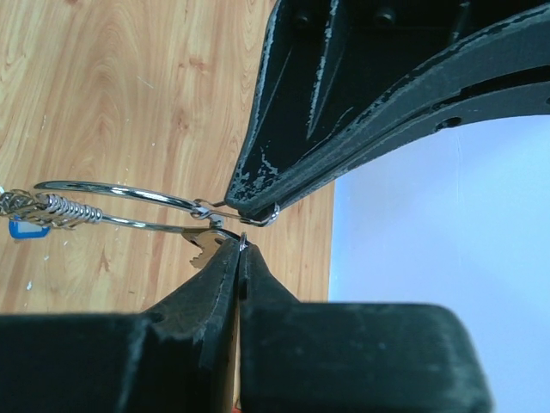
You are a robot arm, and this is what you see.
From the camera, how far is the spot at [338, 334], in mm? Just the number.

33

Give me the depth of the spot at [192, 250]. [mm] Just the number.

460

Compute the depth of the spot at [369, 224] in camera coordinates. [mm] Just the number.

769

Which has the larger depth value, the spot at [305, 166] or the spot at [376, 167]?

spot at [376, 167]

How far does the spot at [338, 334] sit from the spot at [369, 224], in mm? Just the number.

760

